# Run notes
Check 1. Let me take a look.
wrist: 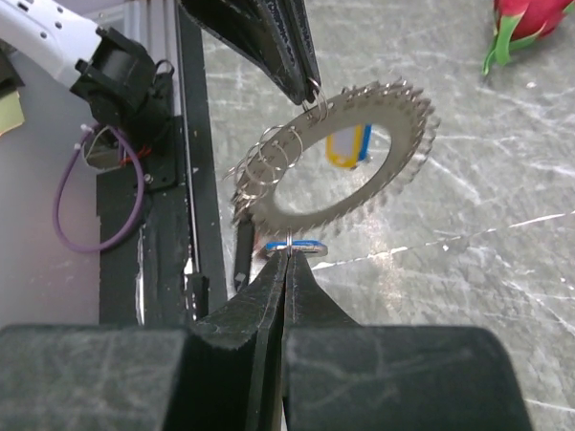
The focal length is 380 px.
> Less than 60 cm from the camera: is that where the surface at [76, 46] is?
yes
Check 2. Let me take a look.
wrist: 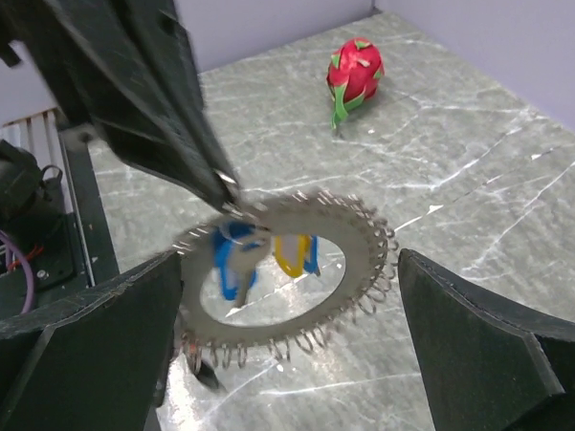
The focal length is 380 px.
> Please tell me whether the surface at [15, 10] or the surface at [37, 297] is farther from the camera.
surface at [37, 297]
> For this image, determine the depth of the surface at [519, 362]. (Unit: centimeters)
6.5
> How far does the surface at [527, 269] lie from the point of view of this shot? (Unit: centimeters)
45.0
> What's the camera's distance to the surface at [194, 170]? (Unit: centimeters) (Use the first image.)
51.3
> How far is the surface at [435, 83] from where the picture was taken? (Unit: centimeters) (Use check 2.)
68.0
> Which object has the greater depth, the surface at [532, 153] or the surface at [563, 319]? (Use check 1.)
surface at [532, 153]
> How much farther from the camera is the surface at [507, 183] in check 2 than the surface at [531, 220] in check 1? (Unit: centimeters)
11.9
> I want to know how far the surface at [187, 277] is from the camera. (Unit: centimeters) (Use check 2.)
16.9
